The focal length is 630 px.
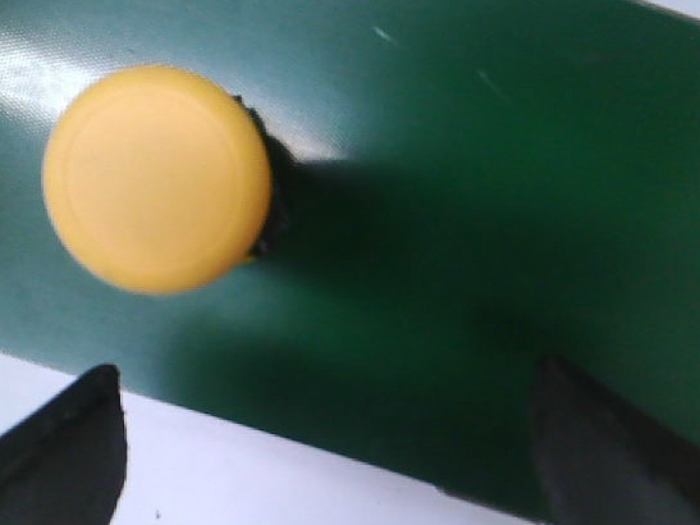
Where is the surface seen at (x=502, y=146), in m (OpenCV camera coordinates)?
(0.043, -0.033, 0.180)

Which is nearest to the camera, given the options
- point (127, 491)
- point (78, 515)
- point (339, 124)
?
point (78, 515)

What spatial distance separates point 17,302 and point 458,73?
14.0 centimetres

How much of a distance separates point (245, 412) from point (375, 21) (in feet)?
0.384

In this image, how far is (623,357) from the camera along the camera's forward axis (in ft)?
0.620

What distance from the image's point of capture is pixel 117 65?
0.170 m

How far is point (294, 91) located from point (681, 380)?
0.458ft

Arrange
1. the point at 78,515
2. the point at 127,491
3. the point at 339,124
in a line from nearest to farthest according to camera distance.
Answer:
the point at 78,515 → the point at 339,124 → the point at 127,491

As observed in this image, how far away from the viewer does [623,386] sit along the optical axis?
190 mm

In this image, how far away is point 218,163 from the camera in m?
0.107

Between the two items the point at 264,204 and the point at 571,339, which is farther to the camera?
the point at 571,339

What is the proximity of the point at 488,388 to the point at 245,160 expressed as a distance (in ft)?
0.369

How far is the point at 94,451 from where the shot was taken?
0.322 ft

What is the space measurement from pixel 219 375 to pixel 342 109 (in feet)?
0.275

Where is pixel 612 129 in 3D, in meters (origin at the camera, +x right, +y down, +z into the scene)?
(0.074, -0.037, 0.181)

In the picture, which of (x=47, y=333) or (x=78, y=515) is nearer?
(x=78, y=515)

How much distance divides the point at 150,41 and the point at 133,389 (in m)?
0.098

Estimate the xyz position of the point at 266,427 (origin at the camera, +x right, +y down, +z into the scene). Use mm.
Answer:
(-24, 48, 185)

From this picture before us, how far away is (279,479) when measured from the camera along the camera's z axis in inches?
10.10

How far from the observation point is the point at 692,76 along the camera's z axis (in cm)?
18.0

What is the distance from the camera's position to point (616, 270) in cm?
18.6

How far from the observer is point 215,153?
0.106 m

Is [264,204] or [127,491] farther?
[127,491]
